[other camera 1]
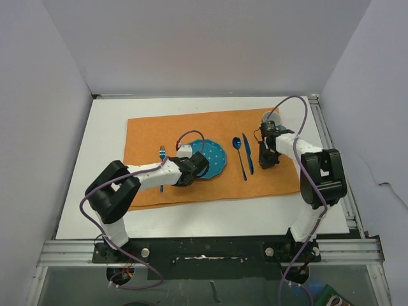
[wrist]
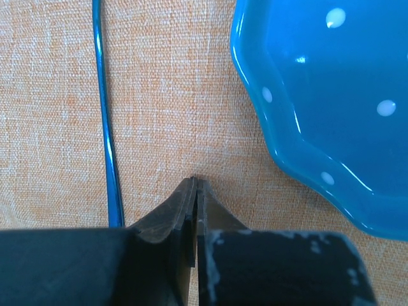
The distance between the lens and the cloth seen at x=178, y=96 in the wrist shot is 13.8 centimeters.
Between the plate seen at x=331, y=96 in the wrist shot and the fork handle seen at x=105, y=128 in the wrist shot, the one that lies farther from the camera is the fork handle.
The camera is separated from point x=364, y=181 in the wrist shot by 12.4 centimeters.
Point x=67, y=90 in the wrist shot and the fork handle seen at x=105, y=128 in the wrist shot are 3.4 centimeters apart.
